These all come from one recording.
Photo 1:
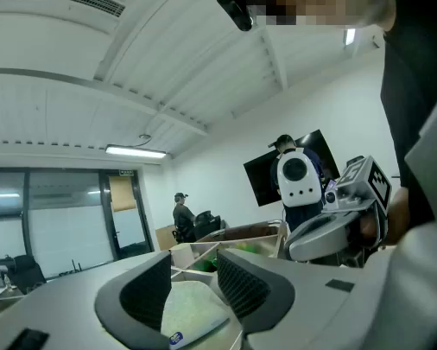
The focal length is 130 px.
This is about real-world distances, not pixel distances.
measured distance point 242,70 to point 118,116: 2.15 meters.
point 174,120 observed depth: 2.21 meters.
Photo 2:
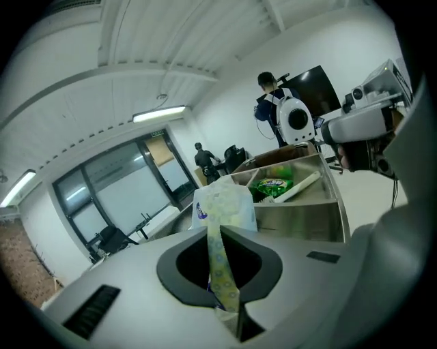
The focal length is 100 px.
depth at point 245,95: 2.08 meters.
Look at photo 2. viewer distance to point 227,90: 2.24 meters.
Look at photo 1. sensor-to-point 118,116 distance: 1.64 meters.
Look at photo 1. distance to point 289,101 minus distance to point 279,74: 0.52 meters.
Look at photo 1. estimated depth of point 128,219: 2.45 meters.
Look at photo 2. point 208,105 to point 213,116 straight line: 0.37 meters.
